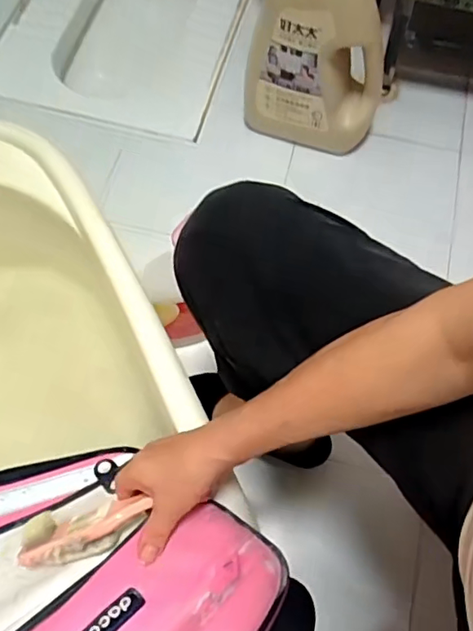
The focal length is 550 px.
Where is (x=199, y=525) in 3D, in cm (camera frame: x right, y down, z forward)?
(-3.0, 17.6, 46.1)

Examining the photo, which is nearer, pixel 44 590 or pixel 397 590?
pixel 44 590

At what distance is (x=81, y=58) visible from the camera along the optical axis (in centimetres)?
121.1

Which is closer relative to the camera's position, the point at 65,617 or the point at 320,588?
the point at 65,617

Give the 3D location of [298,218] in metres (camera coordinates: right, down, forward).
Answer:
(0.047, -0.071, 0.402)

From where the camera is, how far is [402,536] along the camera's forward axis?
0.70 metres

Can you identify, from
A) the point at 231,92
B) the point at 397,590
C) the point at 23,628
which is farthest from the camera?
the point at 231,92

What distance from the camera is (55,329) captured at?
847 millimetres

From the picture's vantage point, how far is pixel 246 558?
420 millimetres

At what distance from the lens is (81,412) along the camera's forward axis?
87.6 cm

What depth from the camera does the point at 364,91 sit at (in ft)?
3.02

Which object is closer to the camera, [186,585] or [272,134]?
[186,585]

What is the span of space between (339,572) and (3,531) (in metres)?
0.40

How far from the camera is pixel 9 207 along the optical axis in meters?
0.77

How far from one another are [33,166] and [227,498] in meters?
0.48

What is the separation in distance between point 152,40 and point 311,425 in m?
1.14

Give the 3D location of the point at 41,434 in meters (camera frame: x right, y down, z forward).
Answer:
(-0.294, 0.183, 0.859)

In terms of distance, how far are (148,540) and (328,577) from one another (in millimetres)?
341

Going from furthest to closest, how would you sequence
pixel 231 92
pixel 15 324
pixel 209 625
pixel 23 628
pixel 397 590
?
pixel 231 92 → pixel 15 324 → pixel 397 590 → pixel 23 628 → pixel 209 625

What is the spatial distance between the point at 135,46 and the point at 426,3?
2.202ft

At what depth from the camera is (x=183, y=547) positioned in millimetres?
449

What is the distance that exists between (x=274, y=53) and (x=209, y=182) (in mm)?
302

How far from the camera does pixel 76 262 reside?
821 mm
